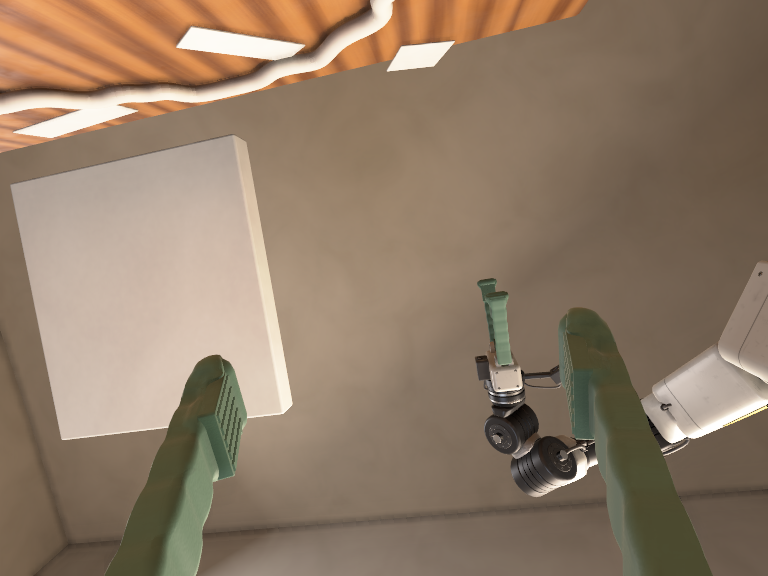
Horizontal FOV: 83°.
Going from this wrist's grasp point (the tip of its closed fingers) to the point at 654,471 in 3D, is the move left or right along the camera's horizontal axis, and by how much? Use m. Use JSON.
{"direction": "right", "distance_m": 0.052}

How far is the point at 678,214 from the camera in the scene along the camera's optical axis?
6.322ft

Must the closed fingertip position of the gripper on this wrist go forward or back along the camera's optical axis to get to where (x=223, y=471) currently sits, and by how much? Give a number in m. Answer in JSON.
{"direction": "back", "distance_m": 0.030}

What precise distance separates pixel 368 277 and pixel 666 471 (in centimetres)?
206.2

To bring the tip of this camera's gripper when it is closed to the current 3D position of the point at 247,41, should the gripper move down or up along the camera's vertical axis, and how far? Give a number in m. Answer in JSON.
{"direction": "up", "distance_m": 0.314}

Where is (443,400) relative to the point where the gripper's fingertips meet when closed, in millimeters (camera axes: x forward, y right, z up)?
(2032, 297, -538)

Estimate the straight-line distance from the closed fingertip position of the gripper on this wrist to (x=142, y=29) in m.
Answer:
0.47

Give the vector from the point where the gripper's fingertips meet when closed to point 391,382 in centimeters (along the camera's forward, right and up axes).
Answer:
(205.0, 3.4, -45.1)

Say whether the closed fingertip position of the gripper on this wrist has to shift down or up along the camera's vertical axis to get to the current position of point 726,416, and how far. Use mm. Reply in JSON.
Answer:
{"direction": "down", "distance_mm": 171}

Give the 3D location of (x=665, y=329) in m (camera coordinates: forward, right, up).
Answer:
(2.017, 1.304, -0.192)

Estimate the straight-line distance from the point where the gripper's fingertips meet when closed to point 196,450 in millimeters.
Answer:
77

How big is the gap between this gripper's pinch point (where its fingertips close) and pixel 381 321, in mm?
2006

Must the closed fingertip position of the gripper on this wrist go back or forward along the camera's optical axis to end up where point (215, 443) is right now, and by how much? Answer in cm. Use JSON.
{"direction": "back", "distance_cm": 3.3}

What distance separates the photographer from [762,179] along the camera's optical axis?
1864mm

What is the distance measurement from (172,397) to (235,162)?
0.53m

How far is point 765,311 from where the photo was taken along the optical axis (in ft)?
1.92

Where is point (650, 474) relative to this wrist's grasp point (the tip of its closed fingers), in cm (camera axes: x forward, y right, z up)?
(-8.4, 5.0, -0.7)

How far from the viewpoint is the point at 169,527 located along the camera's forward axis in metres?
0.10

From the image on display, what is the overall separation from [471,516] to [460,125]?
194.8 cm

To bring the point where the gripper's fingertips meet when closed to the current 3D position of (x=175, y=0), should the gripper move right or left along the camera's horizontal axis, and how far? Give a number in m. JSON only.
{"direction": "left", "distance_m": 0.197}
